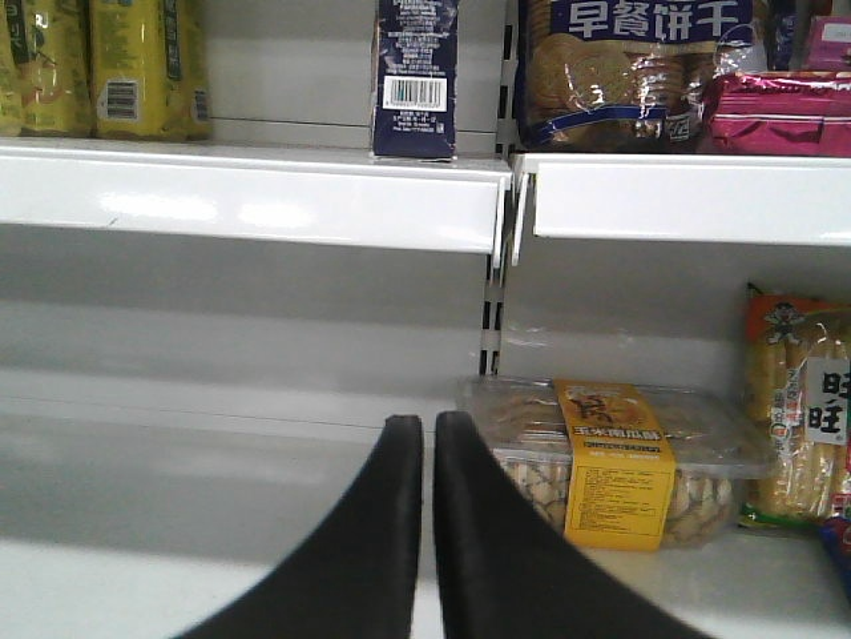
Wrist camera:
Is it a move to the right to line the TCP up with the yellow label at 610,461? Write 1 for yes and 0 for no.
1

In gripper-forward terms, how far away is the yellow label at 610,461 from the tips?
Around 29.5 centimeters forward.

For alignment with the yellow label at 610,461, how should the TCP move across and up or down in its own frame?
Shift 13.6 centimeters right and 20.6 centimeters down.

